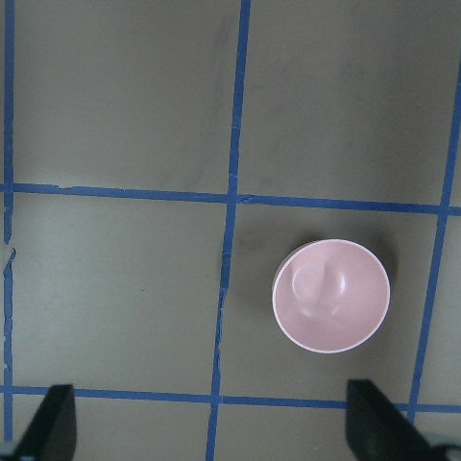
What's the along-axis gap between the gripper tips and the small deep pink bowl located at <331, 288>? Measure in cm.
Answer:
around 33.3 centimetres
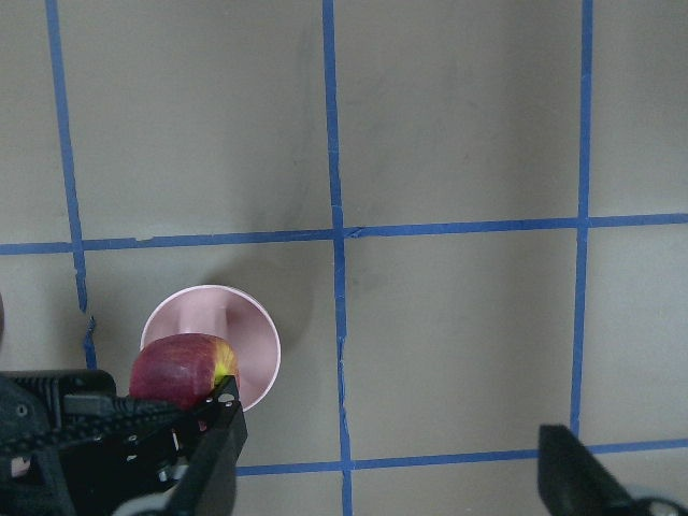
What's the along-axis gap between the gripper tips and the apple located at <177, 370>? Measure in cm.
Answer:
around 16.9 centimetres
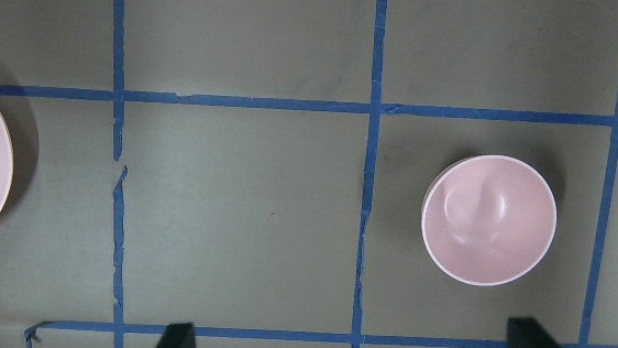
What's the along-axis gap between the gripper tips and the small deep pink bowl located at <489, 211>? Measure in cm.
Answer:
around 33.2 centimetres
